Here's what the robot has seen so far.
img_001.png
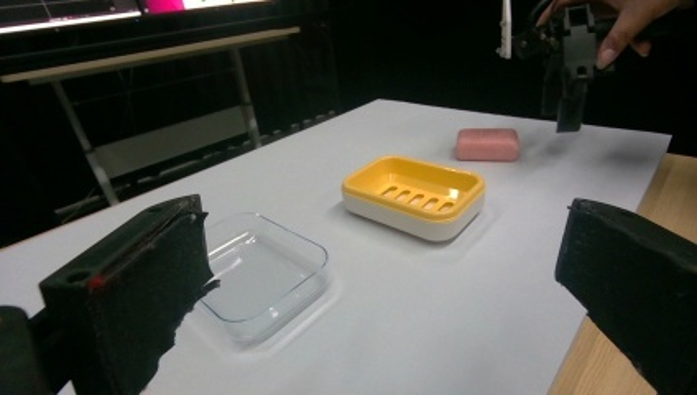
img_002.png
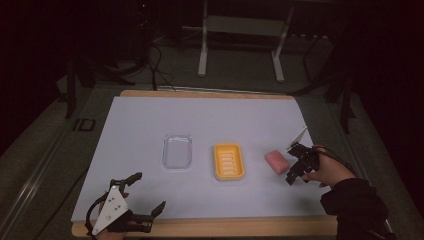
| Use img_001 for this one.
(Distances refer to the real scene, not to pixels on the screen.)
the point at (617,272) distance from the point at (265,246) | 312 mm. |
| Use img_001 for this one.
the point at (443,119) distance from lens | 630 mm. |
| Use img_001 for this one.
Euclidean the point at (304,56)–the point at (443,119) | 2066 mm. |
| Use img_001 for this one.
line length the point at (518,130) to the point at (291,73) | 2146 mm. |
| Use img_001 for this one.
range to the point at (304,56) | 2460 mm. |
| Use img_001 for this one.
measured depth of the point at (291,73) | 2447 mm. |
